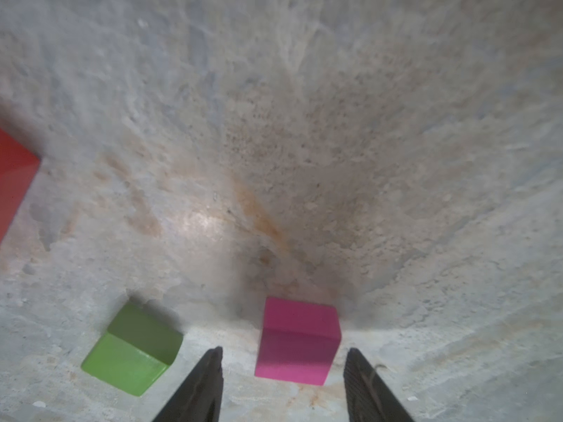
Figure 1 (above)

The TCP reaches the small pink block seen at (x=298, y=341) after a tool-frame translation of 0.2 in right, 0.3 in up and 0.0 in forward.
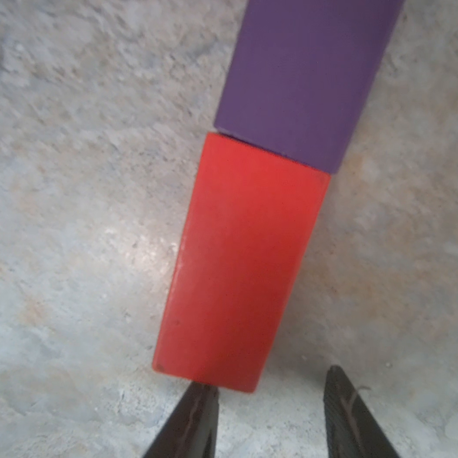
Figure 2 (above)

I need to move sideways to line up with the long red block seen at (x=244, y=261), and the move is 0.3 in left.
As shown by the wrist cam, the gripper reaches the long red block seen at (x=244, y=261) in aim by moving up.
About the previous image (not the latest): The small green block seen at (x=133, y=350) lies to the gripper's left.
